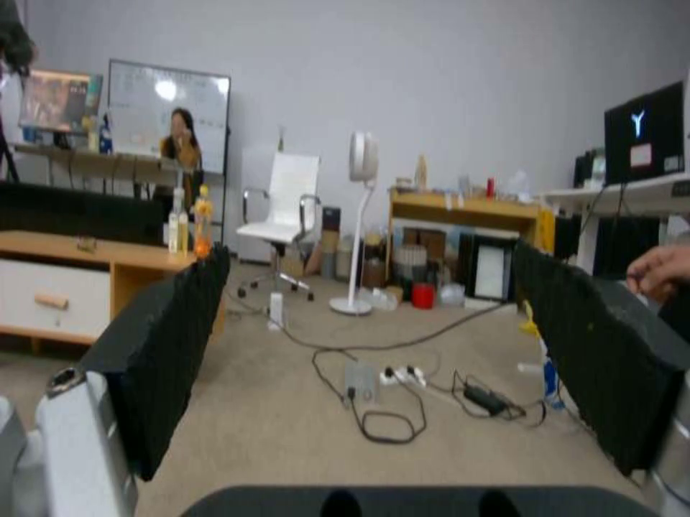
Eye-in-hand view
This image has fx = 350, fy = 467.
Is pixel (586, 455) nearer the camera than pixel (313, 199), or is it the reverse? pixel (586, 455)
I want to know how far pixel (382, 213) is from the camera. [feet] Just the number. 14.0
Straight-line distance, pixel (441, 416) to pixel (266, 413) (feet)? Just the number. 2.2
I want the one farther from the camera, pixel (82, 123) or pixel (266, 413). pixel (82, 123)
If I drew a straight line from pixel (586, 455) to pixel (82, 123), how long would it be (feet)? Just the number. 10.9
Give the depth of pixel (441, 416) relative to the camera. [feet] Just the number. 4.5
